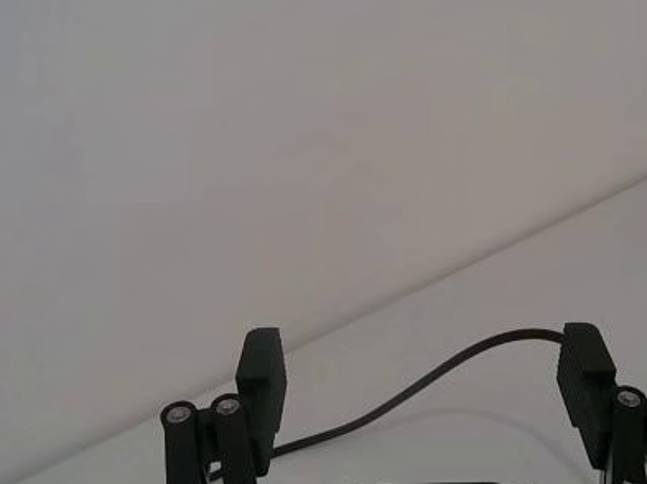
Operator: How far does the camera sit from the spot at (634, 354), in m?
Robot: 0.353 m.
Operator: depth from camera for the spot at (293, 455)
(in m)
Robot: 0.384 m.
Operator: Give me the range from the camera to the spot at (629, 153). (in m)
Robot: 0.560 m.
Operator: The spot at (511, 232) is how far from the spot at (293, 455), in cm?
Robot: 26.9 cm.
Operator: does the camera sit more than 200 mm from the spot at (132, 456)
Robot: Yes.
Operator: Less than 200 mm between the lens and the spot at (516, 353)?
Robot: No.
